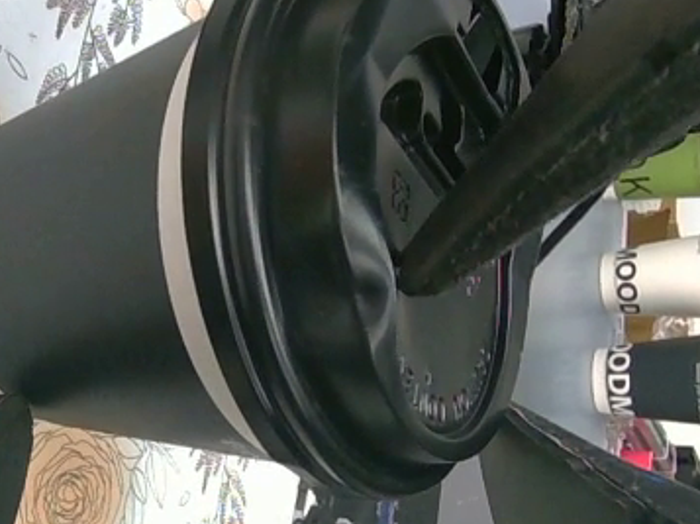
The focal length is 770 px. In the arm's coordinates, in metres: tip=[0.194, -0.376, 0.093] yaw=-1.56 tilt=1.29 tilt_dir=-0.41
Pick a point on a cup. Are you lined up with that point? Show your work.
Cup: at (155, 256)
Spot straight below the gripper: (254, 414)
Error right in the image ≈ -0.049 m
Error up in the image ≈ 0.018 m
Image right, in the arm's axes = (cos(yaw), sin(yaw)) = (cos(-1.56), sin(-1.56)) = (0.011, -1.000)
Image up, in the arm's axes = (-sin(yaw), cos(yaw)) = (1.000, 0.011)
Move = error right × image right + error up × image up = -0.049 × (0.011, -1.000) + 0.018 × (1.000, 0.011) = (0.017, 0.049) m
New position = tip + move = (0.194, -0.376) + (0.017, 0.049) = (0.211, -0.327) m
Distance to move = √(0.017² + 0.049²) = 0.052 m
Lined up (within 0.02 m)? 0.052 ≥ 0.02, so no
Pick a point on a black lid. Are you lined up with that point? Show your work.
Black lid: at (361, 67)
Spot straight below the gripper: (254, 414)
Error right in the image ≈ -0.042 m, after correcting for the viewing angle (in raw pixels, the point is right of the landing spot)
Error up in the image ≈ 0.038 m
Image right, in the arm's axes = (cos(yaw), sin(yaw)) = (cos(-1.56), sin(-1.56)) = (0.011, -1.000)
Image up, in the arm's axes = (-sin(yaw), cos(yaw)) = (1.000, 0.011)
Move = error right × image right + error up × image up = -0.042 × (0.011, -1.000) + 0.038 × (1.000, 0.011) = (0.038, 0.042) m
New position = tip + move = (0.194, -0.376) + (0.038, 0.042) = (0.232, -0.334) m
Distance to move = √(0.038² + 0.042²) = 0.057 m
Lined up (within 0.02 m)? 0.057 ≥ 0.02, so no
